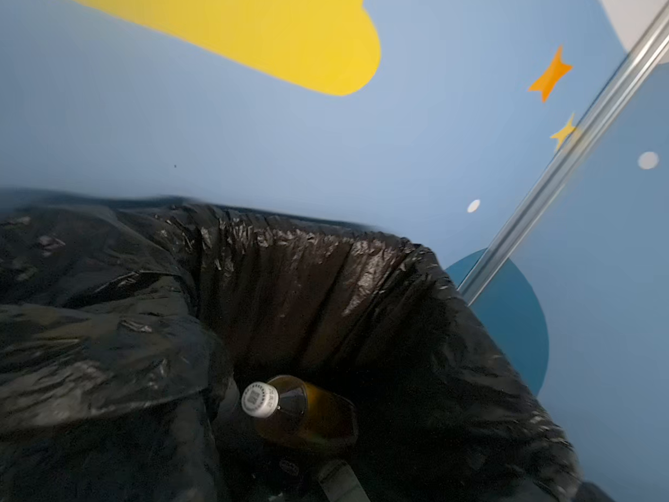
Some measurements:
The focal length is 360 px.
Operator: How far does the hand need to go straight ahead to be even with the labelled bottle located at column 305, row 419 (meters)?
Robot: Approx. 0.240 meters.
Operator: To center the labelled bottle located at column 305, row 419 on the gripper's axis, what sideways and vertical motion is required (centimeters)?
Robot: 8.8 centimeters to the left, 22.0 centimeters down.
